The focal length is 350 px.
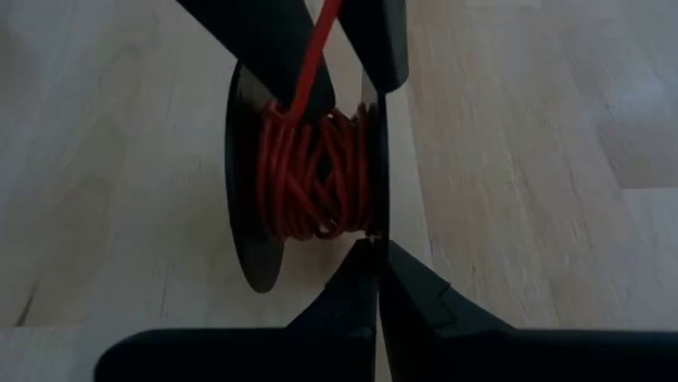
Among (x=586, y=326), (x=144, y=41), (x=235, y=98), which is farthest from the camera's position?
(x=144, y=41)

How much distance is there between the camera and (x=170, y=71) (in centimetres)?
17.7

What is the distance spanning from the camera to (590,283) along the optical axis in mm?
129

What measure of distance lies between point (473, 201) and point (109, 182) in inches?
6.01

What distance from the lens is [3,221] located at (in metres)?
0.14

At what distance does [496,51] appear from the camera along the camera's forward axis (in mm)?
182

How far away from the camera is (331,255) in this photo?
135mm

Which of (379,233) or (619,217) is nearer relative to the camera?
(379,233)

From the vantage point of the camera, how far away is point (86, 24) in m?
0.19

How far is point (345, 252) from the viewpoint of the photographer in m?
0.14

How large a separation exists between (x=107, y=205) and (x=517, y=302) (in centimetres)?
16.4

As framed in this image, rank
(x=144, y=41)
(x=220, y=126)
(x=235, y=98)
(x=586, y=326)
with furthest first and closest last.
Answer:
(x=144, y=41)
(x=220, y=126)
(x=586, y=326)
(x=235, y=98)

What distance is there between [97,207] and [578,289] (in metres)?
0.19

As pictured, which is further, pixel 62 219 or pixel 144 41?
pixel 144 41

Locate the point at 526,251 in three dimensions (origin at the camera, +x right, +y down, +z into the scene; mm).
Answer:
(73, 23, 135)

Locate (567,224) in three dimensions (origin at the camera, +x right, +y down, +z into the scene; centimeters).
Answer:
(9.2, 1.3, 13.9)

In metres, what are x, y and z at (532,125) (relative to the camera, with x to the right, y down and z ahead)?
(0.089, -0.030, 0.161)

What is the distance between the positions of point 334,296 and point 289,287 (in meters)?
0.07

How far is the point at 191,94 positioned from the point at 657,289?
0.691ft

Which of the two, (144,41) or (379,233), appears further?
(144,41)

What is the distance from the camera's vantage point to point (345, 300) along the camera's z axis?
0.07 meters

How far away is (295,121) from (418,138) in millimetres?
84

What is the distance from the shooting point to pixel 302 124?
9.2 cm
